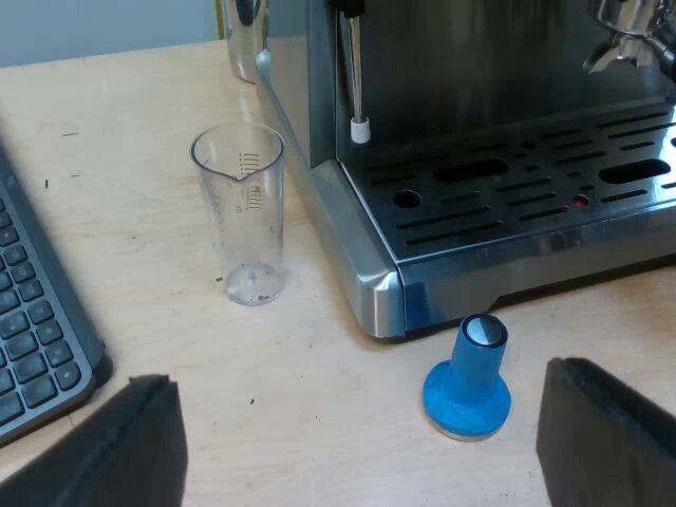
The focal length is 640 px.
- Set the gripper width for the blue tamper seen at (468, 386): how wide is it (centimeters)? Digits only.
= 5
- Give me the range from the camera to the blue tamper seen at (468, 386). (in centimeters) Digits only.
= 35
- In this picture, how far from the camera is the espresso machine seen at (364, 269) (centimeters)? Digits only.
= 38
